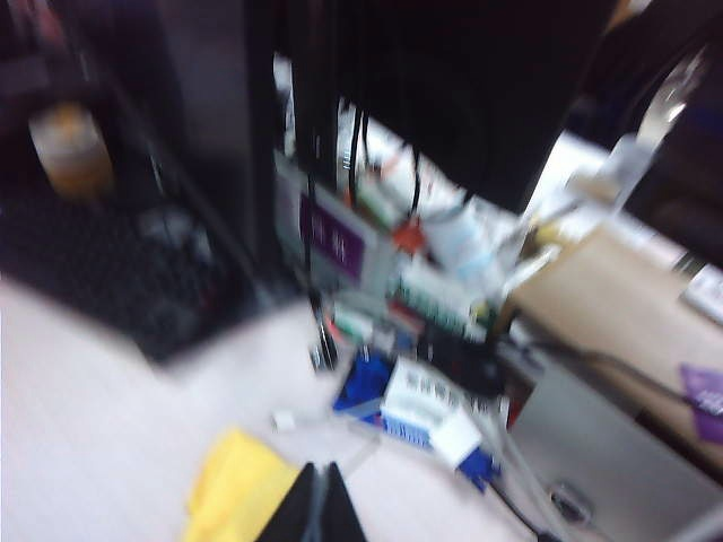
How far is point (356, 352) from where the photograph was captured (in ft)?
2.067

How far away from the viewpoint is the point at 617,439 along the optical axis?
0.458 meters

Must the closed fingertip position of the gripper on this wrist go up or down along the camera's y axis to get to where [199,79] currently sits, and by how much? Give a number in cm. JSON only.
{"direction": "up", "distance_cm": 15.3}

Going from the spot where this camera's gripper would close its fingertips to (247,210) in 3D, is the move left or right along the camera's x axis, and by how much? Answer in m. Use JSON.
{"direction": "left", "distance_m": 0.070}

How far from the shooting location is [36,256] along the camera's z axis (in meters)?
0.648

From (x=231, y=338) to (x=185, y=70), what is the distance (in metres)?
0.388

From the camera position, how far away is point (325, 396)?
0.607 metres

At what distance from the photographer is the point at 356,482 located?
54.2 centimetres

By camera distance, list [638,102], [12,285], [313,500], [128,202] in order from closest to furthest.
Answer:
[313,500] → [12,285] → [128,202] → [638,102]

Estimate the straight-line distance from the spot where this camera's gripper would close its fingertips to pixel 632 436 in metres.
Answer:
0.435

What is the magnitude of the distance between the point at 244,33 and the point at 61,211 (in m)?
0.577

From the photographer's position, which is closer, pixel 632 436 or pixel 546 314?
pixel 632 436

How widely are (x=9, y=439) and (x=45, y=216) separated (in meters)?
0.302

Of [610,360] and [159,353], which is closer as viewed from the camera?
[610,360]

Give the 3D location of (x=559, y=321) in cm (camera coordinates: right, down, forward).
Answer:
(20.5, 5.5, 55.0)

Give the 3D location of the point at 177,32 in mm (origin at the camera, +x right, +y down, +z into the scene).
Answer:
(-115, -144, 313)

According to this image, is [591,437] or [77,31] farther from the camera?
[77,31]

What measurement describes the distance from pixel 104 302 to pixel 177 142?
298mm

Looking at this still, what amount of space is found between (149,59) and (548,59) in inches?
12.90

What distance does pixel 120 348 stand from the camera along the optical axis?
618 millimetres

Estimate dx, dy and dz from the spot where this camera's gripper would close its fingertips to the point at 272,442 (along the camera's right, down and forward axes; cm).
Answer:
(-9.5, 15.1, 46.6)

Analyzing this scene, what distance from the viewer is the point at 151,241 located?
0.672 m

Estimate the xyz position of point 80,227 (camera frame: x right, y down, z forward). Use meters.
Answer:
(-0.380, -0.055, 0.683)

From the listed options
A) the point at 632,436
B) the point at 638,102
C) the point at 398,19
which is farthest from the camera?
the point at 638,102

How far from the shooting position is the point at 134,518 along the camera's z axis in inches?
19.44

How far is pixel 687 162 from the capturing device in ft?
1.553

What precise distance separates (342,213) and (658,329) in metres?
0.366
